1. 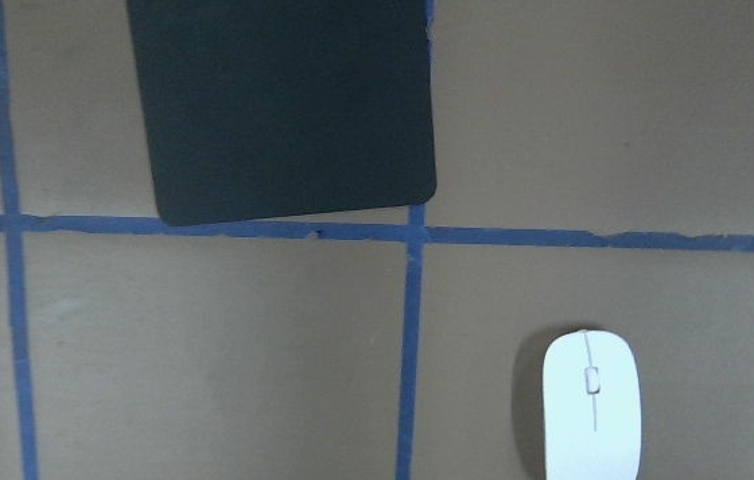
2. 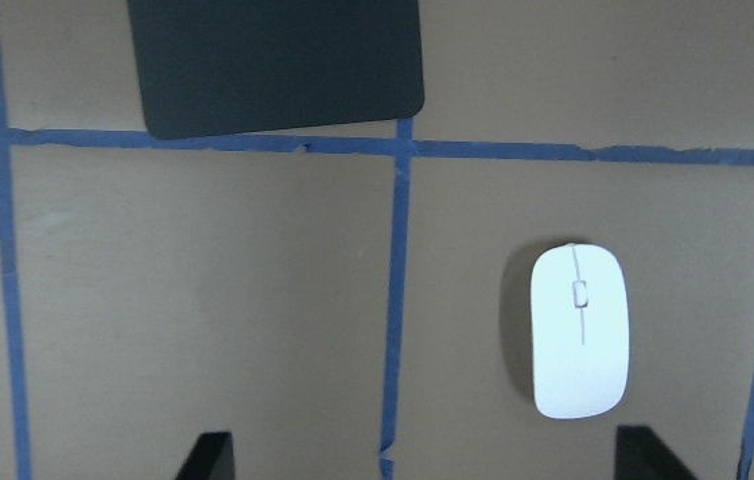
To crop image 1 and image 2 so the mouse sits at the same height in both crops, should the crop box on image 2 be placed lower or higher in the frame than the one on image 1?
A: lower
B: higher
B
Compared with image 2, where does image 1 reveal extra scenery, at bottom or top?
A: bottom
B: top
B
